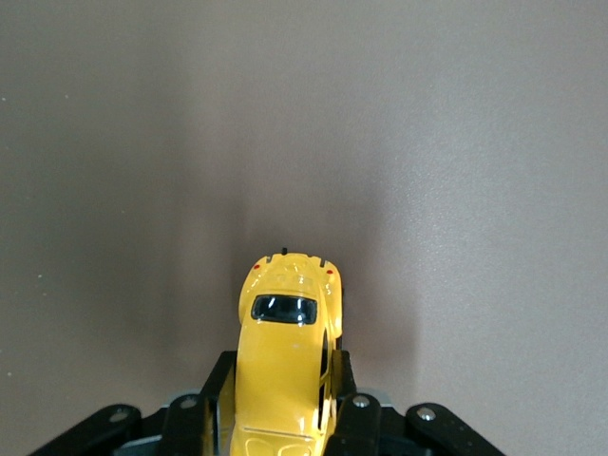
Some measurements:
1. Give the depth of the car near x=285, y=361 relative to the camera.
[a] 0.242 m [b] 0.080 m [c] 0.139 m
c
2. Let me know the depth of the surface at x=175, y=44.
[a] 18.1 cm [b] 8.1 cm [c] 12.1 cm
a
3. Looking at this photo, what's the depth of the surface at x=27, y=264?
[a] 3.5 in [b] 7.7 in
b
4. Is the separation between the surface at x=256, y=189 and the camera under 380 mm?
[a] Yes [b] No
a
